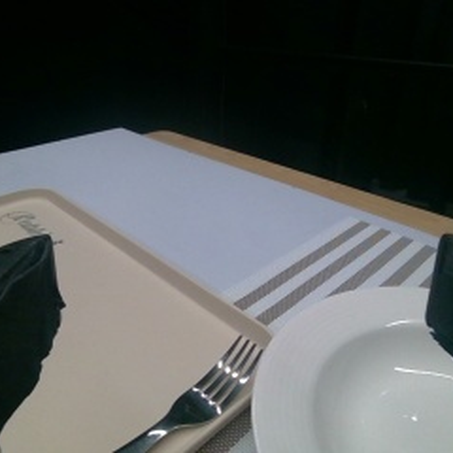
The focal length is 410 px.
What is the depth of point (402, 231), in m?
0.42
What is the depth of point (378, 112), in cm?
161.0
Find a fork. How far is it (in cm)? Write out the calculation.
Pixel: (201, 404)
Opposite edges: (183, 394), (207, 420)
Apparent size = sqrt((207 - 183)^2 + (420 - 394)^2) = 35 px
Physical size: about 2.1 cm
Depth = focal length * physical size / apparent size = 410 * 2.1 / 35 = 24.6 cm
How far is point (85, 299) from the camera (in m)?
0.32
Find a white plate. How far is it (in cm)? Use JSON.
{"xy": [365, 391], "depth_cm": 23.1}
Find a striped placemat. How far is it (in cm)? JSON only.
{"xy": [359, 255], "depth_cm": 37.9}
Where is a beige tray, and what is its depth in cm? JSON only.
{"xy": [148, 331], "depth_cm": 28.6}
